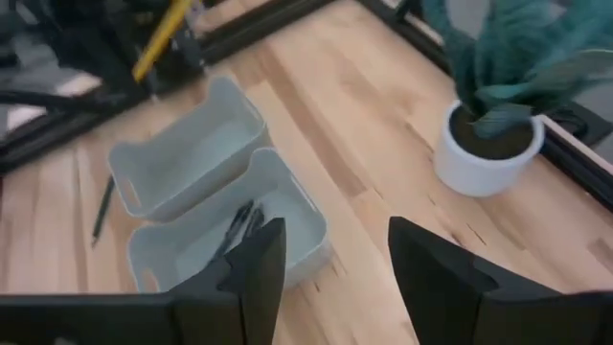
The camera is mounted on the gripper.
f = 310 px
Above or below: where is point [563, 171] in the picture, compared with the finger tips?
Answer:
Point [563, 171] appears above the finger tips in the picture.
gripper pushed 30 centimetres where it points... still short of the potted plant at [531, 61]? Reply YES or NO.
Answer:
NO
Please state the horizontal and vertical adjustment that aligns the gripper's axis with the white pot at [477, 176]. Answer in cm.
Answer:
The alignment correction needed for the white pot at [477, 176] in the gripper's own frame is 16.9 centimetres to the right and 6.1 centimetres down.
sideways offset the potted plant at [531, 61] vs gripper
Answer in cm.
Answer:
Roughly 16.8 centimetres to the right for the potted plant at [531, 61].
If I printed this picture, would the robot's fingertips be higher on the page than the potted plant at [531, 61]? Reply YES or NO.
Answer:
NO.
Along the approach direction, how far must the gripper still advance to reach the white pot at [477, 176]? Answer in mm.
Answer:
Close to 210 millimetres.
